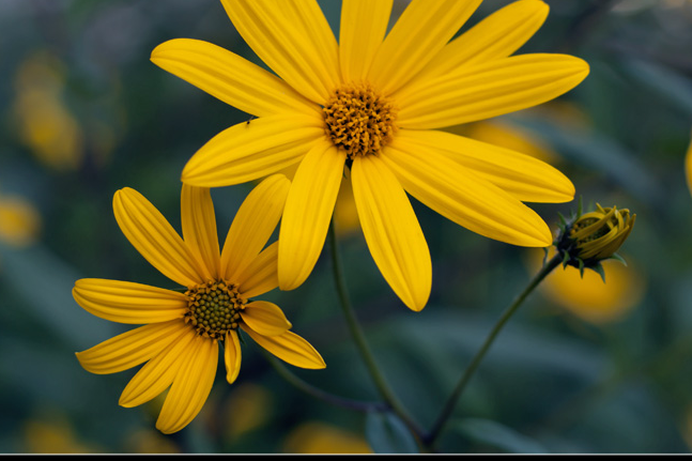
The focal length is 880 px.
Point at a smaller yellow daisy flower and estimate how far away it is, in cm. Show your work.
Pixel: (197, 307)
Endpoints: (133, 405), (276, 174)
Apparent size = √((276 - 133)² + (405 - 174)²) = 272 px
Real size ≈ 4.6 cm
Depth = focal length × real size / apparent size = 880 × 4.6 / 272 = 14.9 cm
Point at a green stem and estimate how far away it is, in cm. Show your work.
Pixel: (364, 343)
Endpoints: (329, 224), (419, 440)
Apparent size = √((419 - 329)² + (440 - 224)²) = 234 px
Real size ≈ 4.4 cm
Depth = focal length × real size / apparent size = 880 × 4.4 / 234 = 16.5 cm
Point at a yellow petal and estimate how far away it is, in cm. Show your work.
Pixel: (489, 90)
Endpoints: (399, 111), (587, 66)
Apparent size = √((587 - 399)² + (111 - 66)²) = 193 px
Real size ≈ 3.6 cm
Depth = focal length × real size / apparent size = 880 × 3.6 / 193 = 16.4 cm
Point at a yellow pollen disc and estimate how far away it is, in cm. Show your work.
Pixel: (359, 121)
Endpoints: (331, 98), (388, 141)
Apparent size = √((388 - 331)² + (141 - 98)²) = 71 px
Real size ≈ 1.3 cm
Depth = focal length × real size / apparent size = 880 × 1.3 / 71 = 16.1 cm
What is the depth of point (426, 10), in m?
0.164
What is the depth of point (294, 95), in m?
0.162
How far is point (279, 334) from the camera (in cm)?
14.4
